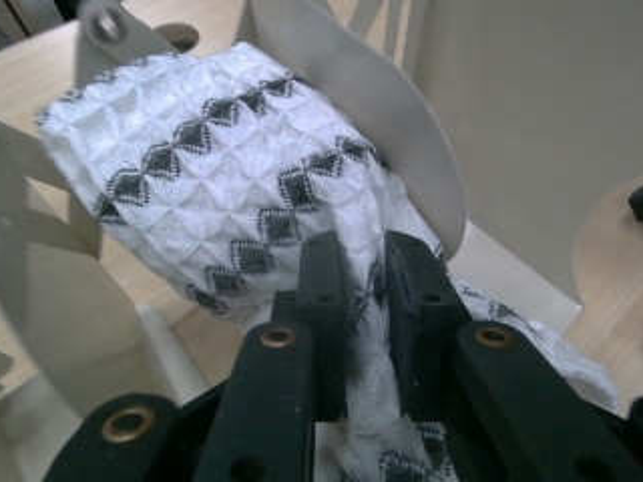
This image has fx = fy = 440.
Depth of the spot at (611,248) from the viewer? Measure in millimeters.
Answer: 254
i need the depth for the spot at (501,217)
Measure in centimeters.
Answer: 24.3
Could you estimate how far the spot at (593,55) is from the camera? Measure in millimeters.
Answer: 160
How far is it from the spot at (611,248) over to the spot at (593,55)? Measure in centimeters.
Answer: 13.8
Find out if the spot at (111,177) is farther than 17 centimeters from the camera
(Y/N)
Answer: N
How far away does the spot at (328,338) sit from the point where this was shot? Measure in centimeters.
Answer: 7.7
